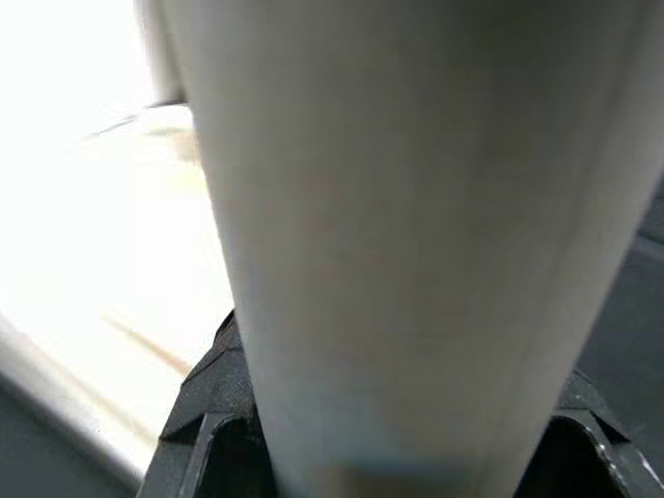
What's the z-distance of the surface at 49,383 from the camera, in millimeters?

Roughly 238 mm.

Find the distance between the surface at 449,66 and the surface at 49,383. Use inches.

Roughly 11.1 in.

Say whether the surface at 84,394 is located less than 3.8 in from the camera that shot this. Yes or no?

No.

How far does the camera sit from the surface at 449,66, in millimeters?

Roughly 38 mm.

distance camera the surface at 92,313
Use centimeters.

Roughly 28.5 cm.

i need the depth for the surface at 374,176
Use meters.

Roughly 0.042 m.

